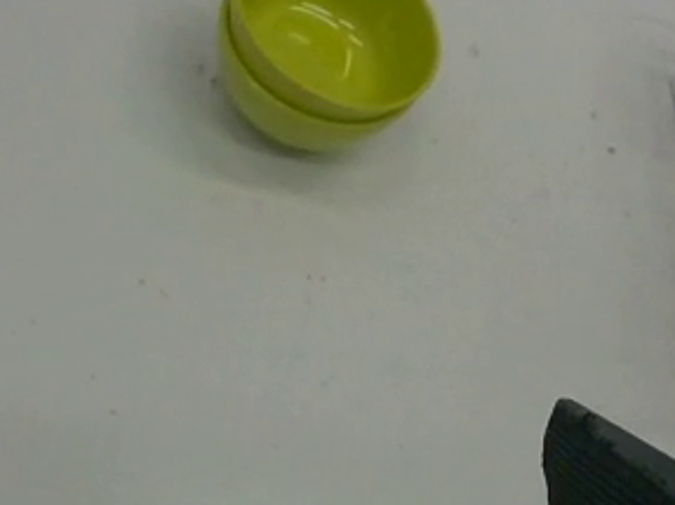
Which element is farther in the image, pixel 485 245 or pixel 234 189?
pixel 485 245

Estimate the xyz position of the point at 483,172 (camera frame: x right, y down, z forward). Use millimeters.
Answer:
(86, -47, 554)

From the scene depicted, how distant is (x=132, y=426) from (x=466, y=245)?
8.60 inches

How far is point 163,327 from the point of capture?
0.43 meters

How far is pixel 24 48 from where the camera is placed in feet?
1.58

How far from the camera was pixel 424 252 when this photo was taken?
0.51 meters

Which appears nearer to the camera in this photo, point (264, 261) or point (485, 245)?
point (264, 261)

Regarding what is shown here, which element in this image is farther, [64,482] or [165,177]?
[165,177]

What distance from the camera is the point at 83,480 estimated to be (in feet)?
1.27

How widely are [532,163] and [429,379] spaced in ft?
0.56

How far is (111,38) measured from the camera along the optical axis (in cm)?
50.4

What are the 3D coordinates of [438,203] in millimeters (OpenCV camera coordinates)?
(57, -28, 531)

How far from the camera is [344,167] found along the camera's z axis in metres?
0.52

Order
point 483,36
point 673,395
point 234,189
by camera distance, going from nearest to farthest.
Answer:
point 234,189 < point 673,395 < point 483,36

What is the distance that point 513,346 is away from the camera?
502 mm

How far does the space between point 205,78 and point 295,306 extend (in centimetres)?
14.2

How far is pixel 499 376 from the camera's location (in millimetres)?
490

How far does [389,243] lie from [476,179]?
79mm

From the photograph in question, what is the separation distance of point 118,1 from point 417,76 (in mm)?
174

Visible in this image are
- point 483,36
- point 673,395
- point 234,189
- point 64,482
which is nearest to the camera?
point 64,482

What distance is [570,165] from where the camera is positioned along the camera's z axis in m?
0.58

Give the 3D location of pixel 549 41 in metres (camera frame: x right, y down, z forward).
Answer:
(0.142, -0.141, 0.631)

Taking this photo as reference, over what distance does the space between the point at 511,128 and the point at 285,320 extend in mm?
211
